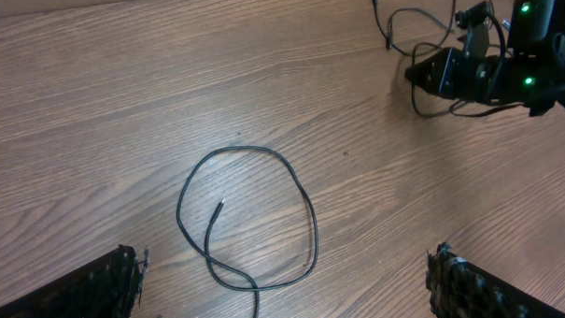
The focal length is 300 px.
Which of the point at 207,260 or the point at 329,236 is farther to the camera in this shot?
the point at 329,236

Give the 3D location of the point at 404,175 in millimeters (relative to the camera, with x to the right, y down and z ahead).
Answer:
(217, 29, 534)

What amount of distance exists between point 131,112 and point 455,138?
22.60 inches

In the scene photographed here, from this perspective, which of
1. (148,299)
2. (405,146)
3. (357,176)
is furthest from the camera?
(405,146)

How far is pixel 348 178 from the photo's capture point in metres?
0.500

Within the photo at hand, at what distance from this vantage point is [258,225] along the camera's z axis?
1.450ft

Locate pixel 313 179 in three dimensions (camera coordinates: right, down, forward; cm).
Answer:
(4.9, 3.2, 48.1)

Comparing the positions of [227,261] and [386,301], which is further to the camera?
[386,301]

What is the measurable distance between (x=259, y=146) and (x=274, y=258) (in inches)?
6.56

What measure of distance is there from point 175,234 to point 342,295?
261 mm

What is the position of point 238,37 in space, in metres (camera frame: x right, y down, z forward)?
(-0.071, -0.197, 0.493)

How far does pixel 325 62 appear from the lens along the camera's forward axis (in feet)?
1.749

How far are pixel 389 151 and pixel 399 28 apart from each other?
26.2 centimetres

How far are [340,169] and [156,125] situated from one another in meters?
0.288

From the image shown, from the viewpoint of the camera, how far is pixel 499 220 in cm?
57.7

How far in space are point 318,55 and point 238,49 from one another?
0.142 m

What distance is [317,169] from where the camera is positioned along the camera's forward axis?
48.7 centimetres

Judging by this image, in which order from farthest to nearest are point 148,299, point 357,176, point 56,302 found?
point 357,176 > point 148,299 > point 56,302

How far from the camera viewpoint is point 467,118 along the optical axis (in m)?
0.607

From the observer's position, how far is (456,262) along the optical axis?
0.084 meters

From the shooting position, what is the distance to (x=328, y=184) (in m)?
0.487

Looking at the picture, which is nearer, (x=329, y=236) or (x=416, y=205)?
(x=329, y=236)

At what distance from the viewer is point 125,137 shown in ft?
1.356
